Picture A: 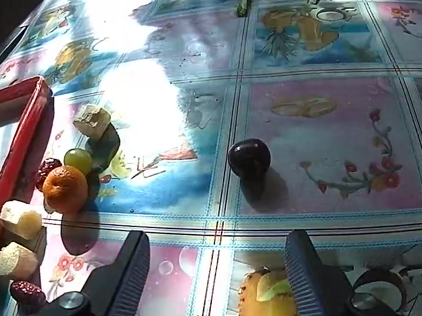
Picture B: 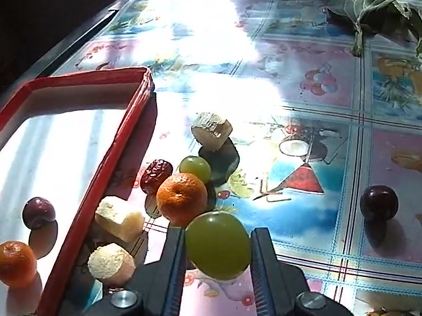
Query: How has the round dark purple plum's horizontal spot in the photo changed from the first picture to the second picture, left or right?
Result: right
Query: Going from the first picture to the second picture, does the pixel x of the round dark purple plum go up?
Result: yes
